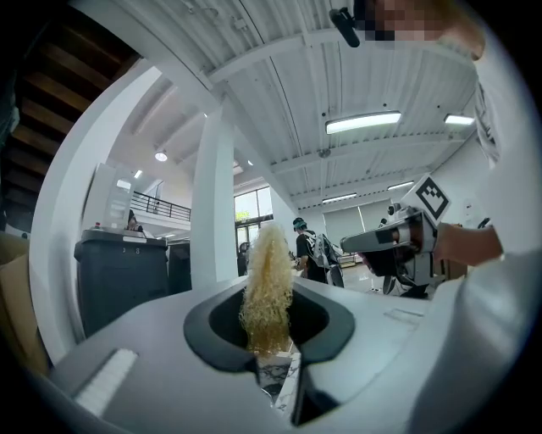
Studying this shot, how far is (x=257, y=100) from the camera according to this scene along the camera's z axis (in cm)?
127.2

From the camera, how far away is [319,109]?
4.089 ft

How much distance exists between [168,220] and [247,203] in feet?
11.730

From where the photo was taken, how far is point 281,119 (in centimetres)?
157.4

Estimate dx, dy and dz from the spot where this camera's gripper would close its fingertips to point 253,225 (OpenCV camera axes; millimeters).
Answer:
(-623, 430, 5351)

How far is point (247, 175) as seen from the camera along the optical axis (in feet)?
16.576

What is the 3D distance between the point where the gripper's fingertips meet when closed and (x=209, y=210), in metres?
0.741

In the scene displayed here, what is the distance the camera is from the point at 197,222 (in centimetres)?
77.4

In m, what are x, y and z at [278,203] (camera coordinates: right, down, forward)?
(0.435, -0.496, 5.360)

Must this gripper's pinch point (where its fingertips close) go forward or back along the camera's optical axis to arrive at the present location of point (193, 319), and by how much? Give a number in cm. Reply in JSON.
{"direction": "back", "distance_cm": 6.3}

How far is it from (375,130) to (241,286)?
3037 millimetres

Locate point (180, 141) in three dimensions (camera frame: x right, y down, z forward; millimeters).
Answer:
(-2638, -2209, 3130)

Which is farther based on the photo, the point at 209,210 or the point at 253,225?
the point at 253,225

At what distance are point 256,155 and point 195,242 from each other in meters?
1.613

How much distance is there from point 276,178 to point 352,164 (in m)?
1.948

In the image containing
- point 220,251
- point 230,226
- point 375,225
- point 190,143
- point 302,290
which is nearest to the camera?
point 302,290

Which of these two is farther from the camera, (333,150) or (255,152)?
(333,150)

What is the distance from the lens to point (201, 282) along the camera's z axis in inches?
26.27

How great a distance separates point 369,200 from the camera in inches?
168.99

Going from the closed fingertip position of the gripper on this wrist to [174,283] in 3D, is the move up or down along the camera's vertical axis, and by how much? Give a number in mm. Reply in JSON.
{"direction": "down", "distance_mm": 536}

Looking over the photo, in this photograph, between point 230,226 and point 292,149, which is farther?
point 292,149

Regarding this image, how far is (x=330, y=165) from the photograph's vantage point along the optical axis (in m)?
2.749

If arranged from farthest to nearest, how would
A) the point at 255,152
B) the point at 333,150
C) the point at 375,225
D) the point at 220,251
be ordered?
the point at 375,225
the point at 333,150
the point at 255,152
the point at 220,251

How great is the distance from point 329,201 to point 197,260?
4.281 meters

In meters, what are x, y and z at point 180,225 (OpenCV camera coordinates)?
(-3.890, 0.502, 5.070)

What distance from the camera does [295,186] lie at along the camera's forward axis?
3600mm

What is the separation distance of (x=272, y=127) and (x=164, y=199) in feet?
17.105
